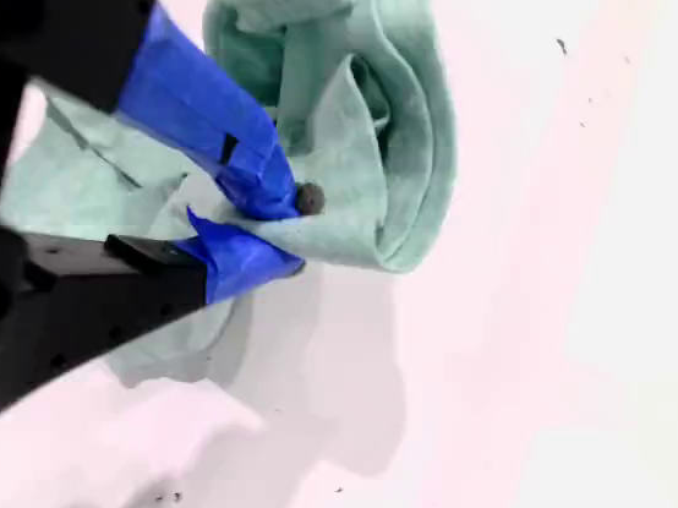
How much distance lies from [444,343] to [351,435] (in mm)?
54

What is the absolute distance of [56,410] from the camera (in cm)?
24.5

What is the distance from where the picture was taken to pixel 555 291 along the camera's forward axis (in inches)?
8.04

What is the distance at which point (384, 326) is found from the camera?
0.218 meters

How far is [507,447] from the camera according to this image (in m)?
0.191

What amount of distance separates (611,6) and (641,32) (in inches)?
0.80

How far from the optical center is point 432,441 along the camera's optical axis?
19.9 centimetres

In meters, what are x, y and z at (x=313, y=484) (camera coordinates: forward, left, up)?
(0.206, 0.010, -0.098)

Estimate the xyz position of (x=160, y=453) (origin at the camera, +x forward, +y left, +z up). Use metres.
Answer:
(0.226, 0.074, -0.092)

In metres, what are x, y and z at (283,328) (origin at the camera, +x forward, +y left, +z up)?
(0.230, 0.024, -0.036)

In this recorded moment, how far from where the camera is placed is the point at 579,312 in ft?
0.654

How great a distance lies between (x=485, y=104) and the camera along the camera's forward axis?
238 mm

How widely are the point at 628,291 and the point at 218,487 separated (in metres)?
0.180

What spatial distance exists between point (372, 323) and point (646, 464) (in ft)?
0.354

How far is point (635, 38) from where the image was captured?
0.753 feet

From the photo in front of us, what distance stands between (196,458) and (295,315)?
0.075 m

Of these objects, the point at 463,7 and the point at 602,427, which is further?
the point at 463,7

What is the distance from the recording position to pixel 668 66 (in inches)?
8.74

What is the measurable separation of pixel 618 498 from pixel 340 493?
96mm
